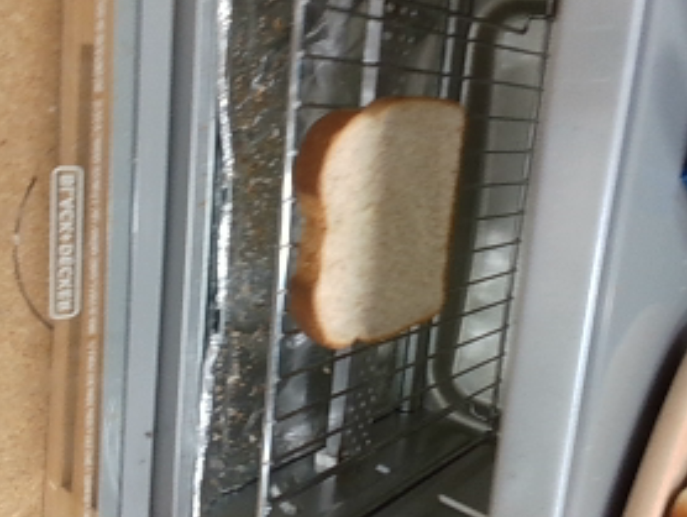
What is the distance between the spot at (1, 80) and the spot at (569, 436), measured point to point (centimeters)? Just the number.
26.7
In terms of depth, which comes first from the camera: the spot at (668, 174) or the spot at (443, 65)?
spot at (668, 174)
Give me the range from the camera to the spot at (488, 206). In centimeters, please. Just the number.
48.2
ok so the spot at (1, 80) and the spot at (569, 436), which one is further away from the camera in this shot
spot at (1, 80)
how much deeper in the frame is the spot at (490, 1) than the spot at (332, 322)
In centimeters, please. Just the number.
14.5
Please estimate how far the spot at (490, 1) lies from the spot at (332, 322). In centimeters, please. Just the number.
24.6
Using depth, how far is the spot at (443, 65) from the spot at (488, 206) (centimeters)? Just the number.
9.5
